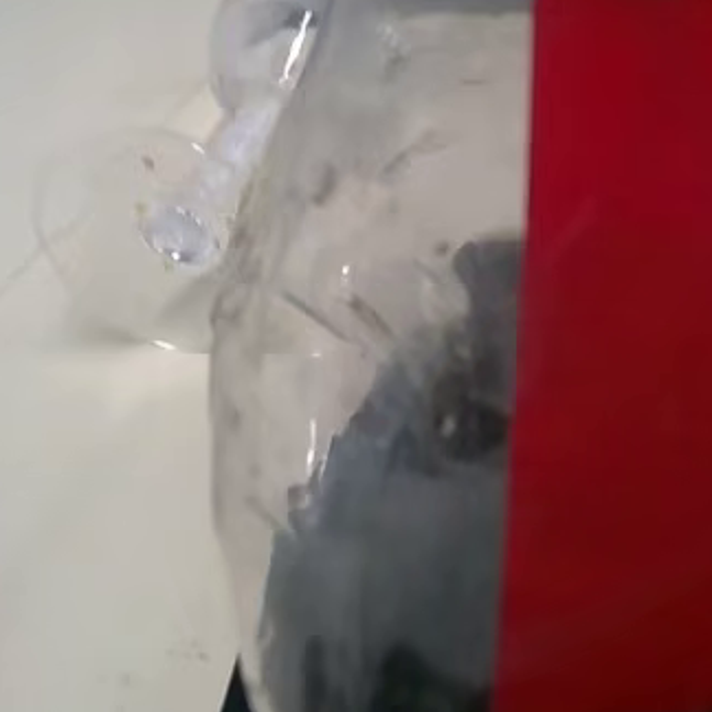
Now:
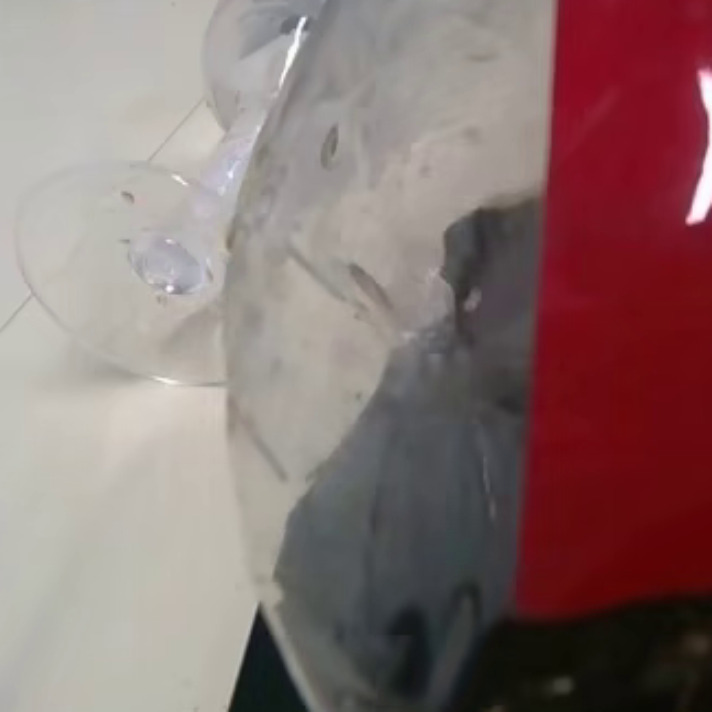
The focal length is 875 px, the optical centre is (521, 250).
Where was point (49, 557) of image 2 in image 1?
[52, 504]
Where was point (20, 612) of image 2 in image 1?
[26, 552]
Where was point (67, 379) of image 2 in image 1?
[67, 341]
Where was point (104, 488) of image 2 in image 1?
[105, 443]
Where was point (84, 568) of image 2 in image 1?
[87, 515]
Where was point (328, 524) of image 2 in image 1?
on the gripper
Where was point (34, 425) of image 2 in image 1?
[34, 382]
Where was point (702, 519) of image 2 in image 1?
on the gripper
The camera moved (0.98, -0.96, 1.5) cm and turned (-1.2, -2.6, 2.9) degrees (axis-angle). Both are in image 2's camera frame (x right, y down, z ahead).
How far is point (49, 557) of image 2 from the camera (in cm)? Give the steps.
In image 1: (52, 504)
Lens distortion: too large to triangulate
Depth ≈ 20.9 cm
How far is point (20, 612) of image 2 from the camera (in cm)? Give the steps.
In image 1: (26, 552)
Lens distortion: too large to triangulate
Depth ≈ 19.6 cm
